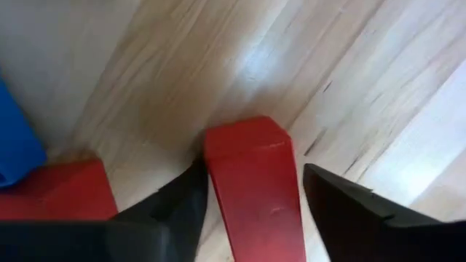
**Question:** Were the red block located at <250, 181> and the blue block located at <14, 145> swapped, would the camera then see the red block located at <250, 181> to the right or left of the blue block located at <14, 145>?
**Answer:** Left.

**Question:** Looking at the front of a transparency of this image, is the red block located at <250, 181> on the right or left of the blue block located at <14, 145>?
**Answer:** Right.

